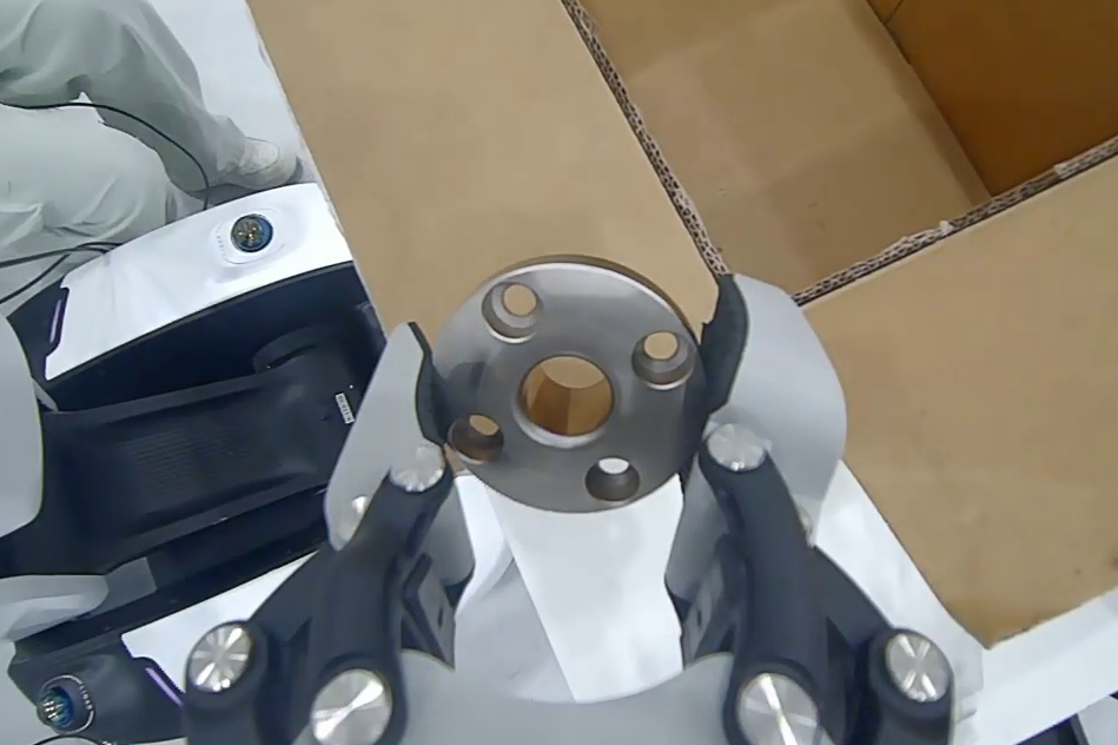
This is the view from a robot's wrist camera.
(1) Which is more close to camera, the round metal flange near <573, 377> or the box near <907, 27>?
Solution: The round metal flange
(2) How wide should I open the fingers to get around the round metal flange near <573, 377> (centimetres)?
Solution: 5.2 cm
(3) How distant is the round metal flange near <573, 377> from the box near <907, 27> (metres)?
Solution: 0.391 m
